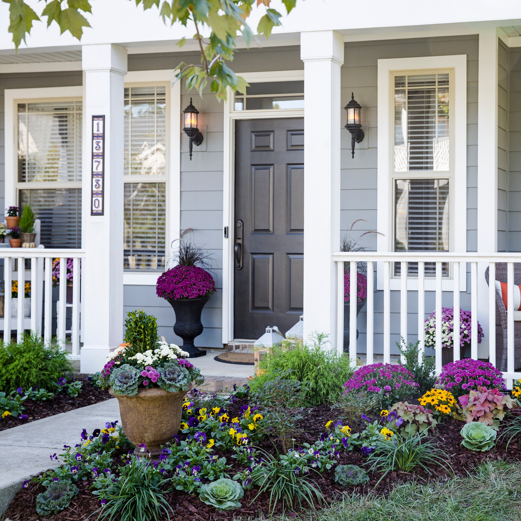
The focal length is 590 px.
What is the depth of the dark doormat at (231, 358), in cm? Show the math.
Endpoints: (214, 357), (254, 360)
Real size ≈ 35.1 cm
Size in pixels = √((254 − 214)² + (360 − 357)²) = 40 px
Distance = focal length × real size / size in pixels = 590 × 35.1 / 40 = 517.7 cm
